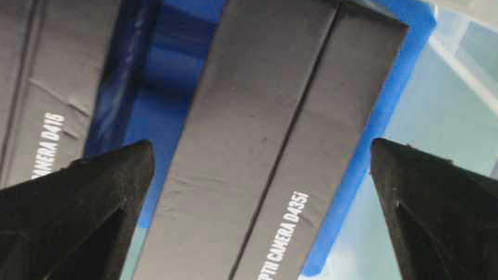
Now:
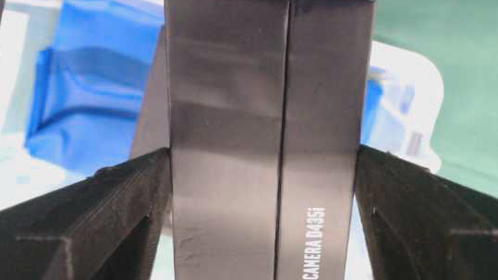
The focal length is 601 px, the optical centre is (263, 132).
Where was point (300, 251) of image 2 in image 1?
moved
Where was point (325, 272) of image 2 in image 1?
moved
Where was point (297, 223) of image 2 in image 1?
moved
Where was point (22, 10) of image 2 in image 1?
out of view
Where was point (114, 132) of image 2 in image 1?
out of view
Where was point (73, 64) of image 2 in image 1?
out of view
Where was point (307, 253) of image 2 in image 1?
moved
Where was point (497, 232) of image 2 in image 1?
on the gripper
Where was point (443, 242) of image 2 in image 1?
on the gripper
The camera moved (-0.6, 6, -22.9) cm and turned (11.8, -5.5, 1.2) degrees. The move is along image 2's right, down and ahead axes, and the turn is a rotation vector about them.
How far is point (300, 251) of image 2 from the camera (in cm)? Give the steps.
Match in image 1: it moved, so can't triangulate
Estimated depth ≈ 15.5 cm
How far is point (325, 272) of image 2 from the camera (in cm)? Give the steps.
Match in image 1: it moved, so can't triangulate
Estimated depth ≈ 15.8 cm
